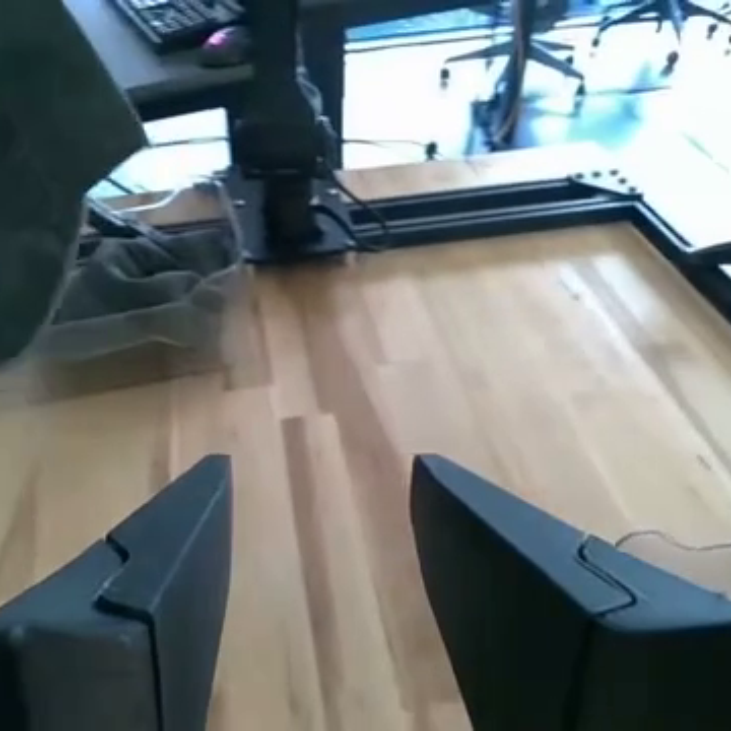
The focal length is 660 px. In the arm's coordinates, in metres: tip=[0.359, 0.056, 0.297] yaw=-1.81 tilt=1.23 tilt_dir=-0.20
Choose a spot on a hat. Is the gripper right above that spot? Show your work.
Hat: pixel (15, 173)
Where the gripper would land: below the image
Gap right in the image ≈ -0.157 m
Gap up in the image ≈ 0.272 m
Image right, in the arm's axes = (cos(yaw), sin(yaw)) = (cos(-1.81), sin(-1.81)) = (-0.237, -0.972)
Image up, in the arm's axes = (-sin(yaw), cos(yaw)) = (0.972, -0.237)
Move = gap right × image right + gap up × image up = -0.157 × (-0.237, -0.972) + 0.272 × (0.972, -0.237) = (0.302, 0.088) m
Target = tip + move = (0.359, 0.056) + (0.302, 0.088) = (0.661, 0.144) m
Distance to move = √(0.302² + 0.088²) = 0.315 m
Lined up (within 0.02 m)? 0.315 ≥ 0.02, so no
